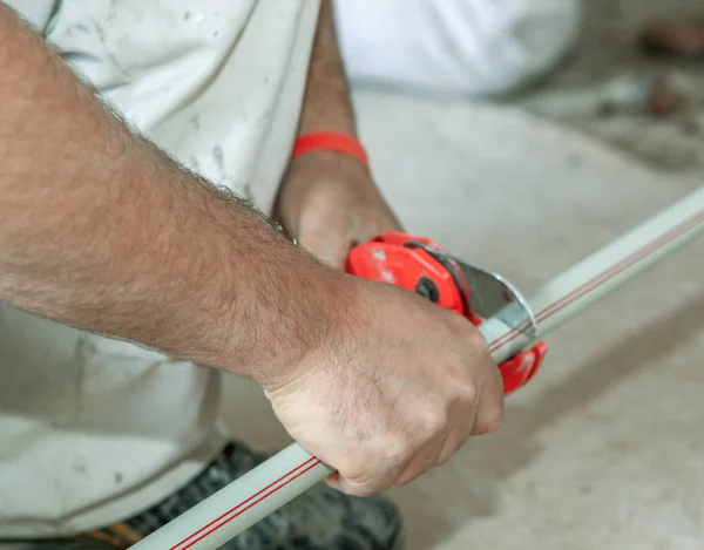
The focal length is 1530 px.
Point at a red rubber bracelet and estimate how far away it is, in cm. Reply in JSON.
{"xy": [330, 144], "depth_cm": 119.9}
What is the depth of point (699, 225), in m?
1.109
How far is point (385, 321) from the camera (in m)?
0.939
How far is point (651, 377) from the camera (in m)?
1.425
